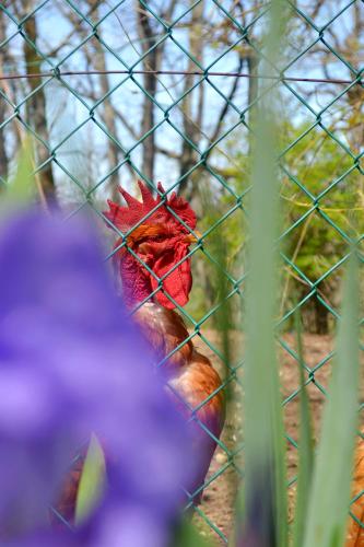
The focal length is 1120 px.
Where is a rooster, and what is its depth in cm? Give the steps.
Pixel: (162, 323)
Edge pixels: (159, 185), (195, 503)
Size in the image = √((195 − 159)² + (503 − 185)²) = 320 px
Actual size ≈ 31.0 cm
Distance = focal length × actual size / size in the image = 1120 × 31.0 / 320 = 108.5 cm
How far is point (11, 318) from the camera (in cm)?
46.0
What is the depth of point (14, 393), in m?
0.46
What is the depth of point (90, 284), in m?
0.46
